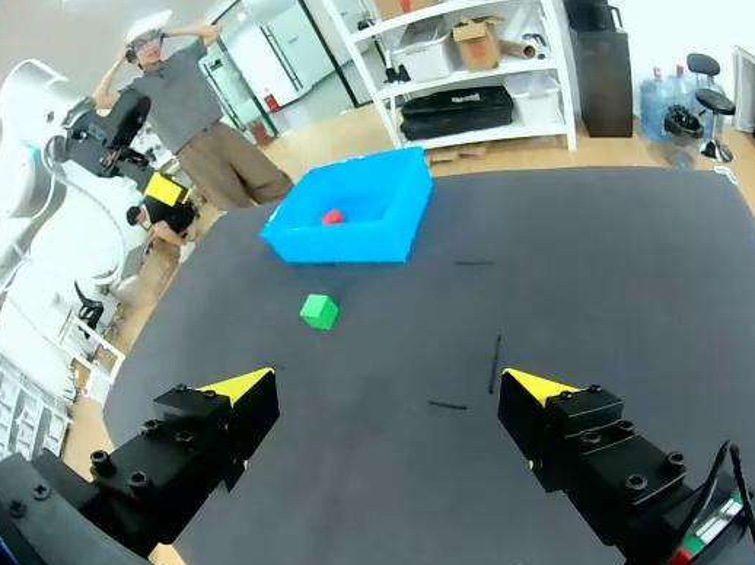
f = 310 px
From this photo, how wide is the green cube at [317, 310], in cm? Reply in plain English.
The width across the green cube at [317, 310] works out to 4.6 centimeters.
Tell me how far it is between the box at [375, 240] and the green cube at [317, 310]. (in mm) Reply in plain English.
Going straight from the box at [375, 240] to the green cube at [317, 310] covers 108 millimeters.
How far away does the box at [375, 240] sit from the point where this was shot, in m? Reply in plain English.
The distance from the camera to the box at [375, 240] is 0.367 meters.
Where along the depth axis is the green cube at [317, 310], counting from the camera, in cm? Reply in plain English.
Seen from the camera, the green cube at [317, 310] lies at a depth of 35.1 centimeters.
